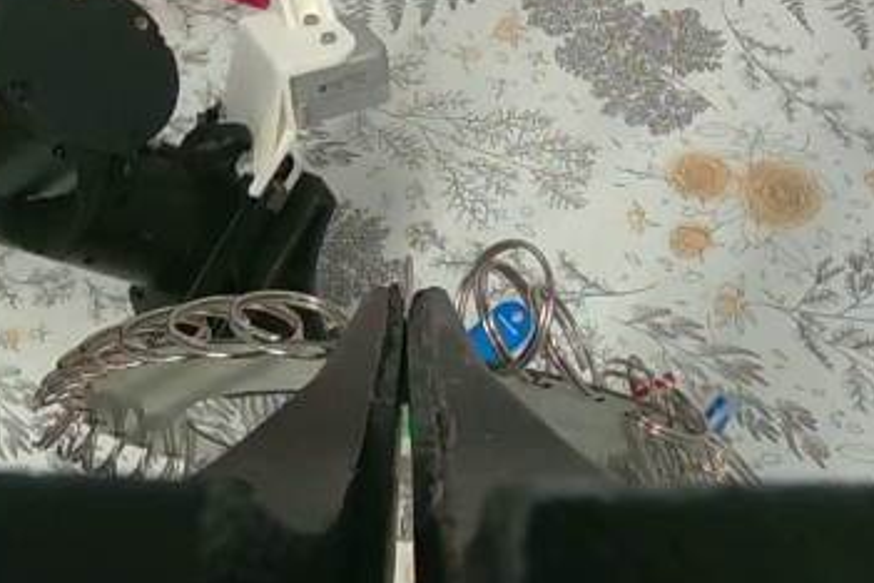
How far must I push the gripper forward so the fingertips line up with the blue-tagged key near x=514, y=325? About 0.169 meters, forward only.
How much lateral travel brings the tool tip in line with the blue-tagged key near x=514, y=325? Approximately 0.048 meters right.
